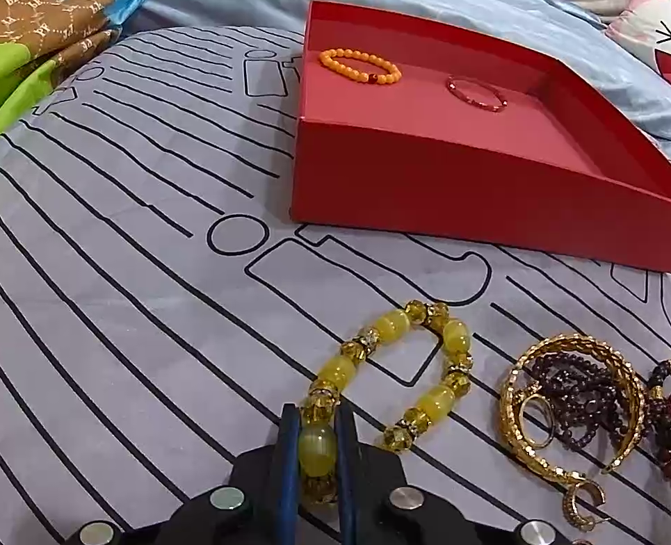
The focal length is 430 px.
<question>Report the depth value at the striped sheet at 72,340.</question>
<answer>Maybe 0.127 m.</answer>
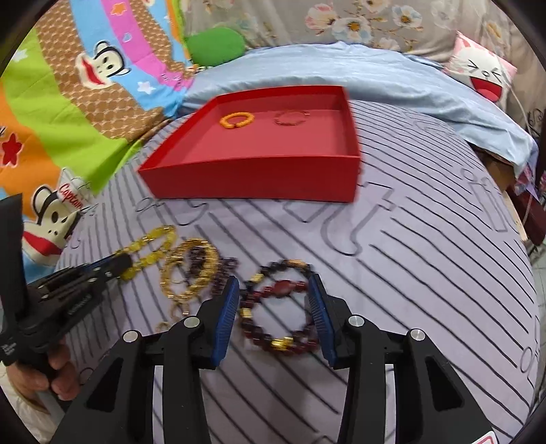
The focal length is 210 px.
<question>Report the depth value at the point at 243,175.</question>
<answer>Maybe 0.183 m.</answer>
